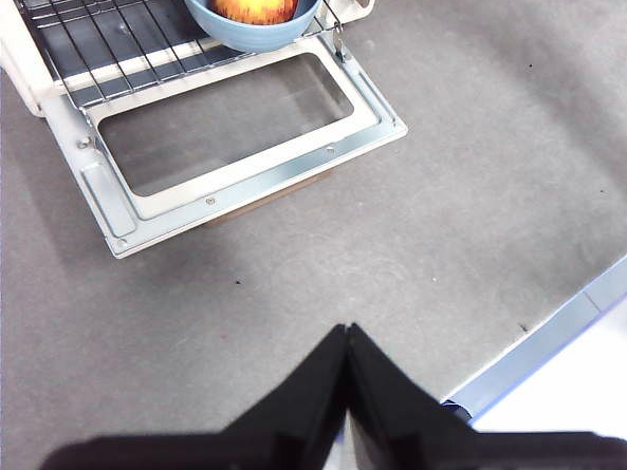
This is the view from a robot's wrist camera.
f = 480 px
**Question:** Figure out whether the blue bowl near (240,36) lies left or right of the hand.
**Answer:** left

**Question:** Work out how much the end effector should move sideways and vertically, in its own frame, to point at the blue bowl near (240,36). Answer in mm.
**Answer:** left: 87 mm; up: 91 mm

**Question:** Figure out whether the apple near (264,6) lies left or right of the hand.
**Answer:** left

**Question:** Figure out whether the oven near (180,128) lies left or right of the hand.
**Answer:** left

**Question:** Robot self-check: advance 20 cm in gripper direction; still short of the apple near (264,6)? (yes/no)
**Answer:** yes

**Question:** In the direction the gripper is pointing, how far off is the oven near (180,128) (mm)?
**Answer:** 382 mm

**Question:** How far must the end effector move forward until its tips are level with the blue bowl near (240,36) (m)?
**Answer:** 0.319 m

